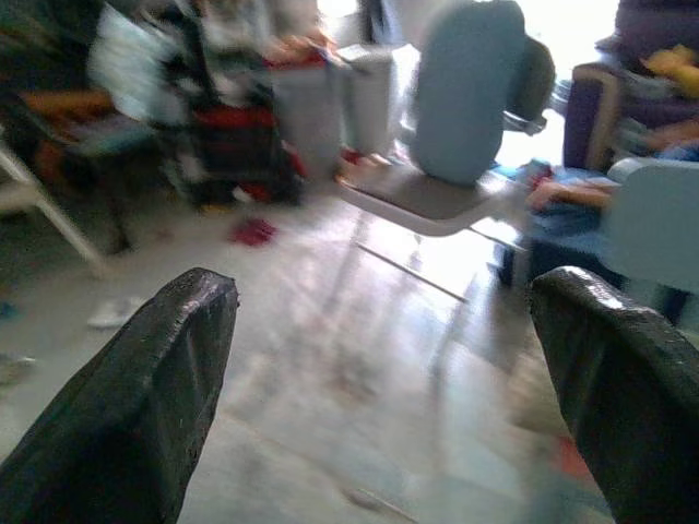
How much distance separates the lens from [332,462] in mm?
952

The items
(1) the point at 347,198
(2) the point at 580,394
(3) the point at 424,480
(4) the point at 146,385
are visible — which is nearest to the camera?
(4) the point at 146,385

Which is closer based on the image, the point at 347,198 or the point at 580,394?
the point at 580,394

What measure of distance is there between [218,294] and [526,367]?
664mm

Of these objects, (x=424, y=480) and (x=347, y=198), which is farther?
(x=347, y=198)

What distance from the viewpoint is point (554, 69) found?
964 mm

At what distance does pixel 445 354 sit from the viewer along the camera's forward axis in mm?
1181

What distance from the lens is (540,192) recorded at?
1.360 metres

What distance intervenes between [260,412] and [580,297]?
1077mm

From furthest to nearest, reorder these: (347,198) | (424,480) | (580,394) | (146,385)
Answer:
(347,198)
(424,480)
(580,394)
(146,385)

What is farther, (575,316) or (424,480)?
(424,480)

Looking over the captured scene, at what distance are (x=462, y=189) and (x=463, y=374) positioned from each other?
464 millimetres

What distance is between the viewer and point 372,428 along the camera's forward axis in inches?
39.87

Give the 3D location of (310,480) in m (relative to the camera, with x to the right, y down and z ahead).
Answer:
(-0.081, 0.462, 0.924)

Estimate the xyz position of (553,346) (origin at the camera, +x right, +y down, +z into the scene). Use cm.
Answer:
(4.3, 1.8, 9.3)

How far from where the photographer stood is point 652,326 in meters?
0.071

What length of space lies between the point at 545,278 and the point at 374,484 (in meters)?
0.932

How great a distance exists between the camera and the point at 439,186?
3.578ft

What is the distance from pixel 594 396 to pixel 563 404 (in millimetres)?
12

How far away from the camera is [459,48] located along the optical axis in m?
1.027

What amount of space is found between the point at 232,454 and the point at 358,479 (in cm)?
28.4

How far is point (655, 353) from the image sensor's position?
66 mm

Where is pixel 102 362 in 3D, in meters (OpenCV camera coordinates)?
(-0.037, 0.015, 0.065)
